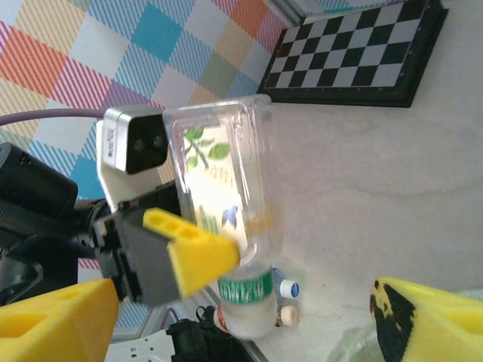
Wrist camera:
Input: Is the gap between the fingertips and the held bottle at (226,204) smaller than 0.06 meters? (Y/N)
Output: N.
